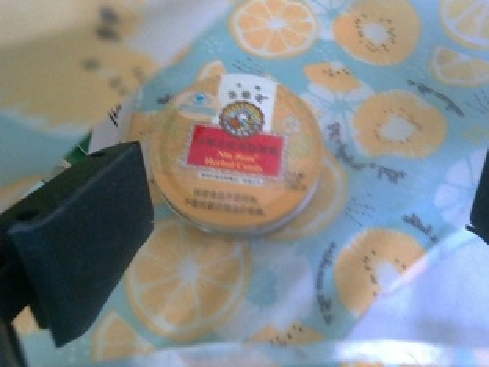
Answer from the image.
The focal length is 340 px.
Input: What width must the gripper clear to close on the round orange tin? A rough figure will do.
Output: Edge to edge, the round orange tin spans 69 mm.
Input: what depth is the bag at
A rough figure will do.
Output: In camera coordinates, the bag has a depth of 172 mm.
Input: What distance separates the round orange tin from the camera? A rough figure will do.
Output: The range from the camera to the round orange tin is 138 mm.
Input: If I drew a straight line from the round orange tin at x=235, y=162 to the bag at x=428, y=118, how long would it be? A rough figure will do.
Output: The distance of the round orange tin from the bag is about 101 mm.
